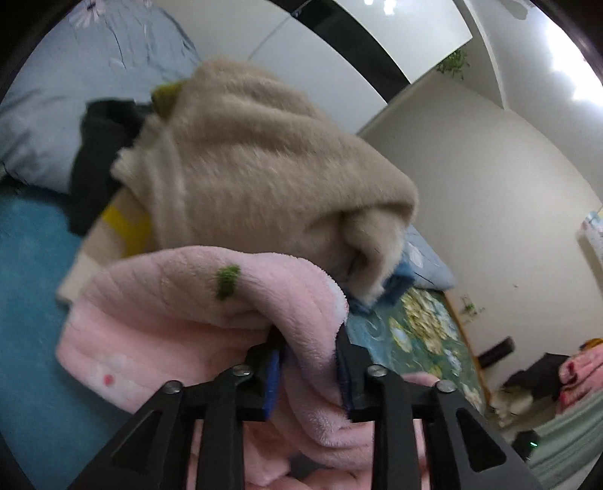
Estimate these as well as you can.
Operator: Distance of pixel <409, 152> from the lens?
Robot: approximately 240.3 centimetres
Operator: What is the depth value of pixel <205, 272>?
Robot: approximately 9.3 centimetres
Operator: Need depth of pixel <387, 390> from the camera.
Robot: approximately 6.1 centimetres
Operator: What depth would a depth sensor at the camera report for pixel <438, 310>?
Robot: approximately 94.9 centimetres
